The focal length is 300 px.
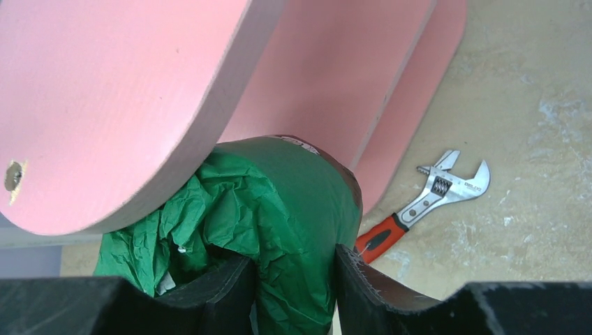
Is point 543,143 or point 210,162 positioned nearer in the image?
point 210,162

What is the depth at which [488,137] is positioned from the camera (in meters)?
0.377

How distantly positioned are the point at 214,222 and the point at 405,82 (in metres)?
0.368

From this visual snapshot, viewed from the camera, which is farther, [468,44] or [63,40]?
[468,44]

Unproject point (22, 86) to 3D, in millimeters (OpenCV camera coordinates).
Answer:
(-137, -42, 147)

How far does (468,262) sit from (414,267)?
6.4cm

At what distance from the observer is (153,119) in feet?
0.340

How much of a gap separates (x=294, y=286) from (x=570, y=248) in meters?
0.370

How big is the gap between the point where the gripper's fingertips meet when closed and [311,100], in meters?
0.158

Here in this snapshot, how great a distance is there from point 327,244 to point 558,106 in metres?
0.386

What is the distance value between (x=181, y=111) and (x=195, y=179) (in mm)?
26

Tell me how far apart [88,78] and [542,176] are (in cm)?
43.5

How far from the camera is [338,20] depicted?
269 millimetres

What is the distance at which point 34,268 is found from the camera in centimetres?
66.9

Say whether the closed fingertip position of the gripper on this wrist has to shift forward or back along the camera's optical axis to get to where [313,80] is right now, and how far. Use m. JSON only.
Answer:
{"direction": "forward", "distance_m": 0.124}

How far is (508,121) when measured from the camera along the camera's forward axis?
37.1cm

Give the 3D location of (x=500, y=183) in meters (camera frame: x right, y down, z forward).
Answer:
(0.243, 0.014, 0.365)

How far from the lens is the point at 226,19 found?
97mm

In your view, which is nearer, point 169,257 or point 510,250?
point 169,257

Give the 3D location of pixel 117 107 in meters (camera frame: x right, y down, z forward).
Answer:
(-0.069, -0.024, 0.113)

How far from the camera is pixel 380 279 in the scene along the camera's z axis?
91 millimetres

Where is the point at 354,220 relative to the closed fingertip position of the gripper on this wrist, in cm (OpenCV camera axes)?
(3.3, -0.8, 2.5)

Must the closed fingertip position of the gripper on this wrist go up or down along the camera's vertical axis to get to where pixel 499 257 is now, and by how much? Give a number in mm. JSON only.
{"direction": "down", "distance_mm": 66}

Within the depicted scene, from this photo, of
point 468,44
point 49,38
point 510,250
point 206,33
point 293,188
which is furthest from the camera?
point 468,44

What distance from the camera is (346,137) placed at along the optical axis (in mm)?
249

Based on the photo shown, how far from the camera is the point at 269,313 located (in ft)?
0.377

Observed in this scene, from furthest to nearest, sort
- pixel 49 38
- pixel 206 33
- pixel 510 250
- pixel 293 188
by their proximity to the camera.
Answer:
1. pixel 510 250
2. pixel 49 38
3. pixel 293 188
4. pixel 206 33
